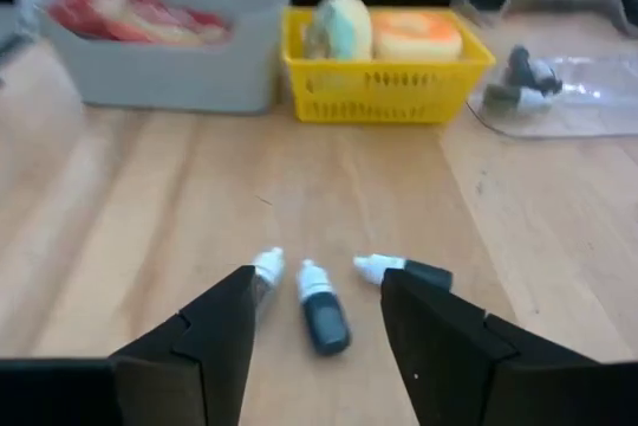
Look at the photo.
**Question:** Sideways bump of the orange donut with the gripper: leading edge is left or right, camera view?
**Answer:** Right

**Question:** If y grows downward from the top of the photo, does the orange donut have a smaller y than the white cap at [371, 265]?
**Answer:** Yes

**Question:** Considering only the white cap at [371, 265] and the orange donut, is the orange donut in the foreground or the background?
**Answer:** The background

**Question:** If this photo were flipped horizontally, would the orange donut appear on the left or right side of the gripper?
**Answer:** Left

